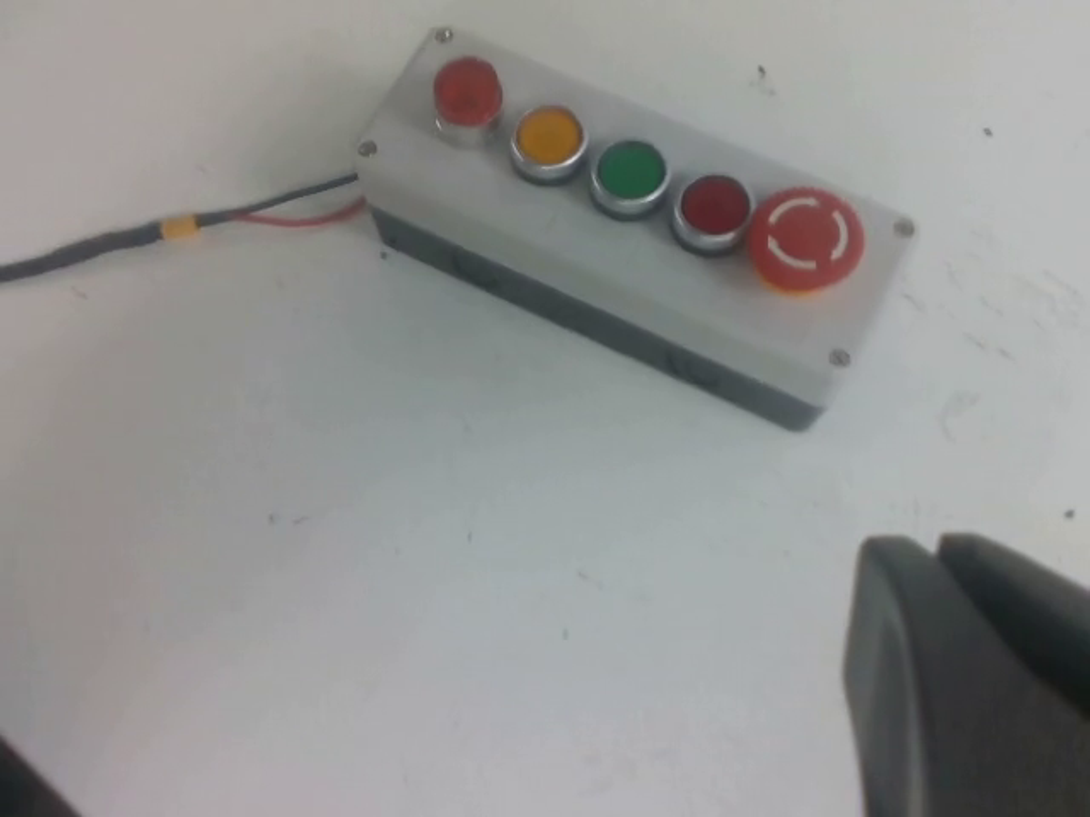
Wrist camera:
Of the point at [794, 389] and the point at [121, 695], the point at [121, 695] is lower.
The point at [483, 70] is 3.3 inches above the table.
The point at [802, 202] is 3.4 inches above the table.
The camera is 15.8 inches above the table.
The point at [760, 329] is 2.6 inches above the table.
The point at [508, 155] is 2.8 inches above the table.
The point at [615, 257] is 2.7 inches above the table.
